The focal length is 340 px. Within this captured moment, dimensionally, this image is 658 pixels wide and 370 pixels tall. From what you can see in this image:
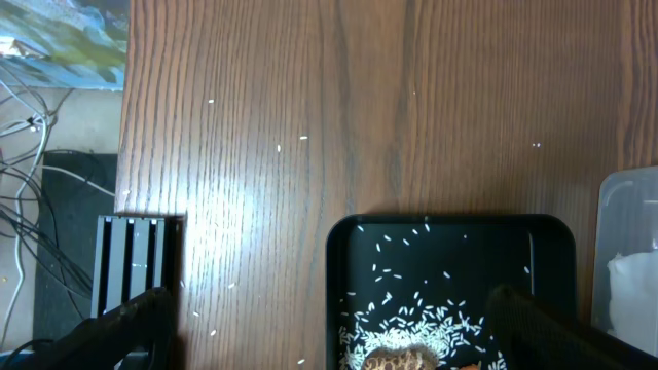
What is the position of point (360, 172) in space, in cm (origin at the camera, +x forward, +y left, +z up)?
(29.6, -2.5, 1.2)

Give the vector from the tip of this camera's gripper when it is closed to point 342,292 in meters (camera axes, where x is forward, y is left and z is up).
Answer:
(0.193, -0.011, -0.058)

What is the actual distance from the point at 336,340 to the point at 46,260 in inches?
51.08

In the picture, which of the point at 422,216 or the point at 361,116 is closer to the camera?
the point at 422,216

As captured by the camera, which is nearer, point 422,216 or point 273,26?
point 422,216

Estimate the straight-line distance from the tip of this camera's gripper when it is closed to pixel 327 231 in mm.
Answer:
199

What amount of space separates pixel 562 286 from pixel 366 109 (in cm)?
21.2

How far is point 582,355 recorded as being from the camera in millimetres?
62

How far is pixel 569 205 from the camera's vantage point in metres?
0.288

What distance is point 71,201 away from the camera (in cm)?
113.7

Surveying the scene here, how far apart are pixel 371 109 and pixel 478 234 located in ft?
0.470

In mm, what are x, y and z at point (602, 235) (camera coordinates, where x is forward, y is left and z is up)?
(285, -235, -43)

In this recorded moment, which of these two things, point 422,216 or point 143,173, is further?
point 143,173

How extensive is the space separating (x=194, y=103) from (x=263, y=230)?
0.132 meters

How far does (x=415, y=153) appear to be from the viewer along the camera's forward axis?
29.5 cm

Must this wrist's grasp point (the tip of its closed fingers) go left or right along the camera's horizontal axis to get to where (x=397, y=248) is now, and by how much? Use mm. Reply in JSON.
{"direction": "right", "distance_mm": 58}

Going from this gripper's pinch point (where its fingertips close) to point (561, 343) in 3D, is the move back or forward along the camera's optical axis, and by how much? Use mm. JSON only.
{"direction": "back", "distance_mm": 28}

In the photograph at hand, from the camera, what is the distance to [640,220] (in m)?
0.280

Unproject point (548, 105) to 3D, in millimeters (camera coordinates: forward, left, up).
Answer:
(292, -192, 71)

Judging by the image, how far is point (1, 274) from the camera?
1.130 meters

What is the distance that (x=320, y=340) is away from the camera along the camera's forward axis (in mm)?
291

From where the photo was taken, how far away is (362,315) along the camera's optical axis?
28.7 centimetres

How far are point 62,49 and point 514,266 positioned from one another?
1.113m

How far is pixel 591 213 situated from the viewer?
28.8 cm

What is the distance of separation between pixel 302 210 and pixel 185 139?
125mm
